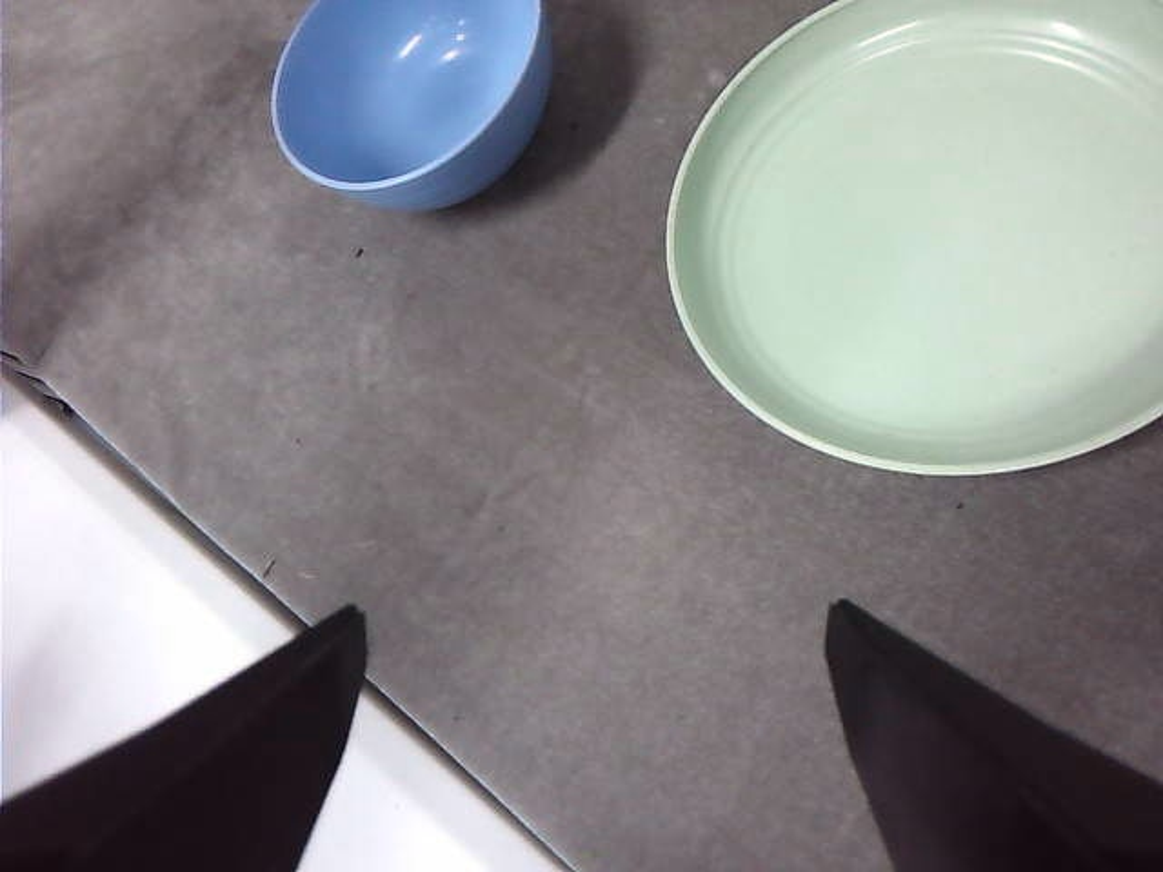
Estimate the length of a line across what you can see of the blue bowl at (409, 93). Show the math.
Real size ≈ 12.8 cm
Edge pixels: (271, 105), (544, 105)
Size in the image = 544 − 271 = 273 px
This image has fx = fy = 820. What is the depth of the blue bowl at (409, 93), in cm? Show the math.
Distance = focal length × real size / size in the image = 820 × 12.8 / 273 = 38.4 cm
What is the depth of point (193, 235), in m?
0.45
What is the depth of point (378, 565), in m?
0.35
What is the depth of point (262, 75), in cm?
47.3
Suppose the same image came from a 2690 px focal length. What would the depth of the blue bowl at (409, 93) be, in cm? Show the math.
Distance = focal length × real size / size in the image = 2690 × 12.8 / 273 = 126.1 cm
